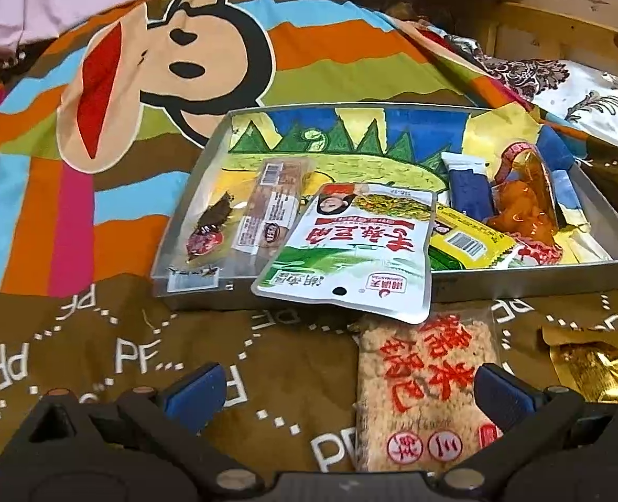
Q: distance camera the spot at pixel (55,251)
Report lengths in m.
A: 0.273
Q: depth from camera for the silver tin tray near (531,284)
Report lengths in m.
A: 0.227
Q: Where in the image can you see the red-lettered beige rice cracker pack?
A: (424,391)
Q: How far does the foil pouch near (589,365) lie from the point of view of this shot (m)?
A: 0.177
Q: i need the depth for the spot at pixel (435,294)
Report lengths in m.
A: 0.235
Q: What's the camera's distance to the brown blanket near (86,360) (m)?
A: 0.193
